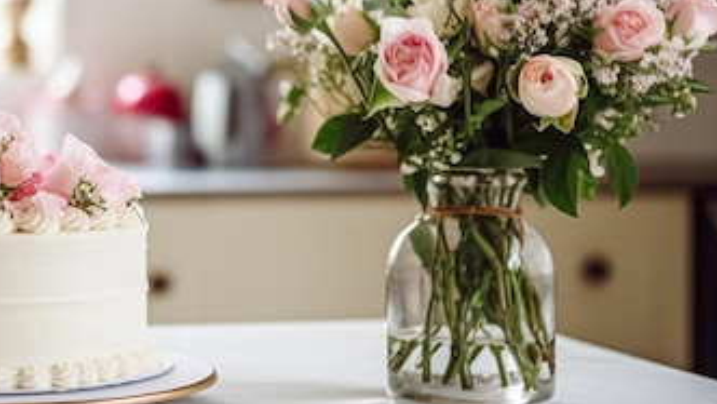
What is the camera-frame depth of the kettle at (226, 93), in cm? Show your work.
Edges: (235, 36), (235, 167)
Real size across the view ≈ 28.2 cm
Apparent size = 167 - 36 = 131 px
Focal length ≈ 1820 px
Distance from the camera = focal length × real size / apparent size = 1820 × 28.2 / 131 = 391.8 cm
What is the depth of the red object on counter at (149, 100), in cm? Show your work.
Edges: (114, 90), (185, 102)
Real size across the view ≈ 15.9 cm
Apparent size = √((185 - 114)² + (102 - 90)²) = 72 px
Distance from the camera = focal length × real size / apparent size = 1820 × 15.9 / 72 = 401.9 cm
